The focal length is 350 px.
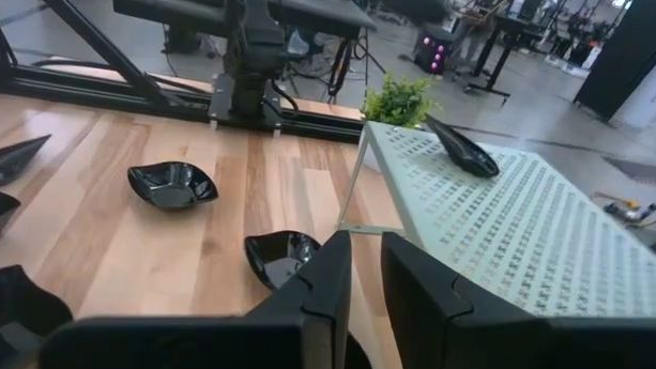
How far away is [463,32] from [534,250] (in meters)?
4.62

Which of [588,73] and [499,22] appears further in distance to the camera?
[588,73]

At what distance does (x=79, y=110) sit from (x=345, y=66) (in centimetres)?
116.7

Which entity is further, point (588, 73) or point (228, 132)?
point (588, 73)

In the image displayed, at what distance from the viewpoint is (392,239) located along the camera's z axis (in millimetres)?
99

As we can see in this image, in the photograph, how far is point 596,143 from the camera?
386.0cm

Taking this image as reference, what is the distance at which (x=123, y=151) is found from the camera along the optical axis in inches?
19.11

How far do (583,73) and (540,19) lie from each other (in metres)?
1.10

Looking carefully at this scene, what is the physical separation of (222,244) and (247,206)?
7.4cm

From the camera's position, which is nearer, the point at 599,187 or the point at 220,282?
the point at 220,282

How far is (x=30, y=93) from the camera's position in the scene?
21.13 inches

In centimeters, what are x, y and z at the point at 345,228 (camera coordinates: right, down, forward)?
(2.3, 5.9, 46.3)

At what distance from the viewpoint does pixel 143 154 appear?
49.0 centimetres

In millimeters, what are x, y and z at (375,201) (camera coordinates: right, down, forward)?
(72, 26, 535)

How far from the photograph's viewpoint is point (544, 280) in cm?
23.1

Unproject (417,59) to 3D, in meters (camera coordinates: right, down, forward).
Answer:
(1.156, -1.608, 4.448)

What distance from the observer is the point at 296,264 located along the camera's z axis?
0.36 metres

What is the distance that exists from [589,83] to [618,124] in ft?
2.40

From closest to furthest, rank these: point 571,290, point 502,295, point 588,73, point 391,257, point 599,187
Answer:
point 391,257 → point 502,295 → point 571,290 → point 599,187 → point 588,73

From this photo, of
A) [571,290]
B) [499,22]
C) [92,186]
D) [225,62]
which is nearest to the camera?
[571,290]

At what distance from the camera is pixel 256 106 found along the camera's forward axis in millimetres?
610

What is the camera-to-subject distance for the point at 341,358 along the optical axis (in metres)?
0.08

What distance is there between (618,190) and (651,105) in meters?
2.38
